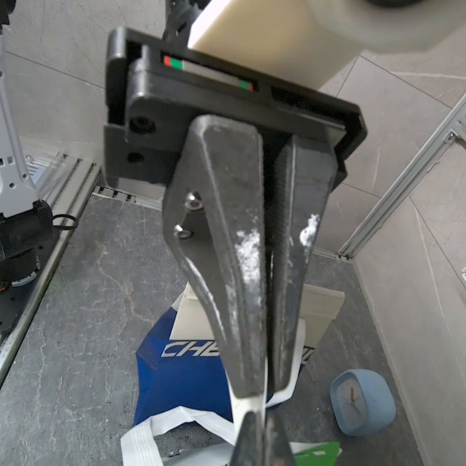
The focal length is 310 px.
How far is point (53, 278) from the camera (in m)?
0.516
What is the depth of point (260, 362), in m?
0.087
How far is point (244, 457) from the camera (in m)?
0.073
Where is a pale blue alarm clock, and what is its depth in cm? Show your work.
Location: (362, 399)
Edges: (333, 409), (390, 392)
Size in the image = √((390 - 333)² + (409 - 392)²) = 59 px
True size ≈ 10.6 cm
Distance = focal length · true size / size in the image = 310 · 10.6 / 59 = 55.7 cm
